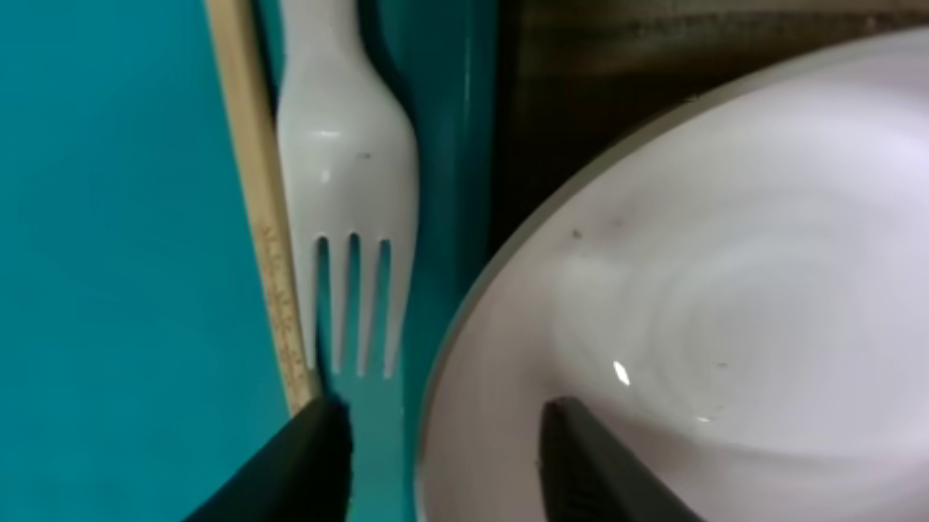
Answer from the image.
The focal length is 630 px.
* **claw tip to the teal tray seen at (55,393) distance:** 10.2 centimetres
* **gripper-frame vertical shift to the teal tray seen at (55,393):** 2.9 centimetres down
